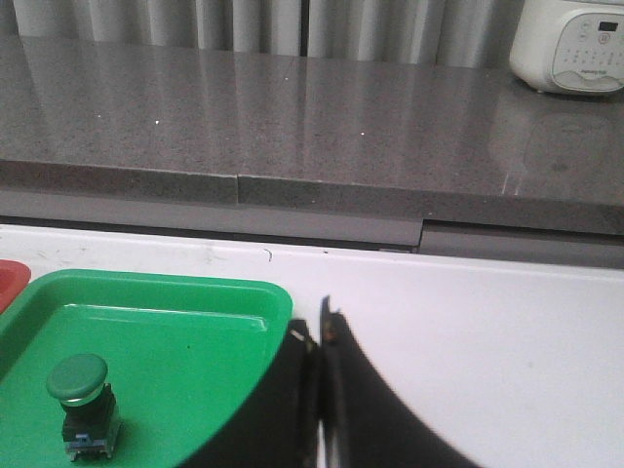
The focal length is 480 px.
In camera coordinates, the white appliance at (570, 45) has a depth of 82 centimetres.
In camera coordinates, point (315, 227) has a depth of 60 centimetres.
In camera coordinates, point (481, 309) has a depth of 52 centimetres.
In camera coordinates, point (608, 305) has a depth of 53 centimetres.
